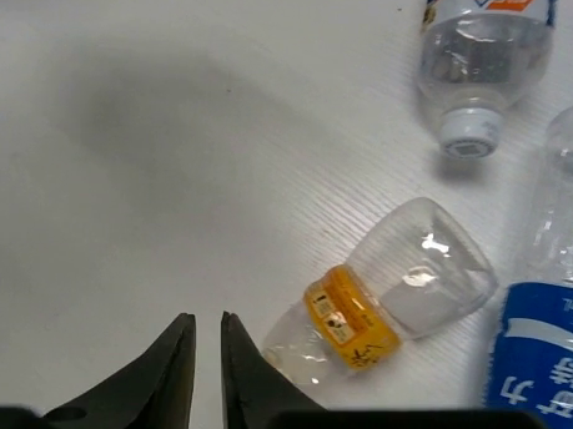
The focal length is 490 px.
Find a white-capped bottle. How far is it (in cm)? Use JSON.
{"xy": [486, 39], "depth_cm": 24.7}
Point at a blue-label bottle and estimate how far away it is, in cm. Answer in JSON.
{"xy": [564, 349], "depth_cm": 20.9}
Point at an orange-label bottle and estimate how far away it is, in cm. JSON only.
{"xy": [385, 294], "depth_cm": 27.2}
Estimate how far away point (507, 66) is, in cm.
25.0
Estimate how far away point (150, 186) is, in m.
0.359
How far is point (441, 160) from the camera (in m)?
0.302
